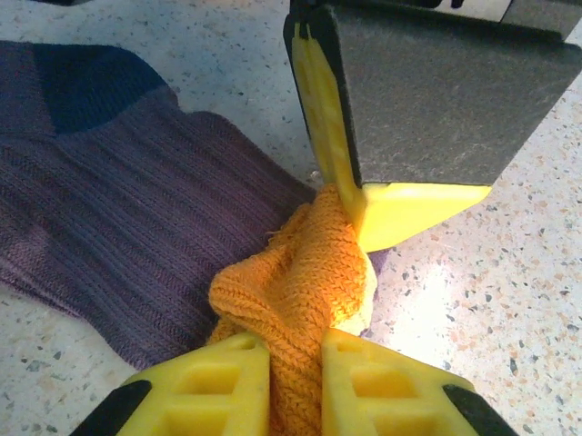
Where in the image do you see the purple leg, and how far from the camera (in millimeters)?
(136, 236), 123 millimeters

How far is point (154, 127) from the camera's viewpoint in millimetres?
142

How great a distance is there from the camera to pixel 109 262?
118 millimetres

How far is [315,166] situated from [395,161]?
2.78 inches

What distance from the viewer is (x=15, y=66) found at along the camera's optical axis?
0.142m

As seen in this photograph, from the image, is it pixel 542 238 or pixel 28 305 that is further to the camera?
pixel 542 238

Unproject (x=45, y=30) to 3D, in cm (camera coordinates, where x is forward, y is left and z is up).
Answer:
(15.4, 10.8, 8.2)

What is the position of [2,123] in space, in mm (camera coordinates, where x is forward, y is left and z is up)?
(131, 108, 35)

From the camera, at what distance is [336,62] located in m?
0.070

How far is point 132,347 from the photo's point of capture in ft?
0.355

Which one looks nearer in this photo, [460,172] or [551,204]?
[460,172]

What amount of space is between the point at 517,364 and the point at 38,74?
0.217 meters

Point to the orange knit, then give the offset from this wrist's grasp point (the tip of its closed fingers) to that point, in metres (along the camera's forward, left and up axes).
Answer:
(300, 272), offset (0.000, -0.001, 0.020)

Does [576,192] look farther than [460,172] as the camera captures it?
Yes

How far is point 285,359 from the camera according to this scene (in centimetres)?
7.5

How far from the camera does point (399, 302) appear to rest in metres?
0.130

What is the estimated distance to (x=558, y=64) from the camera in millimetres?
75

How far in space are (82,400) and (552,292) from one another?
173 mm
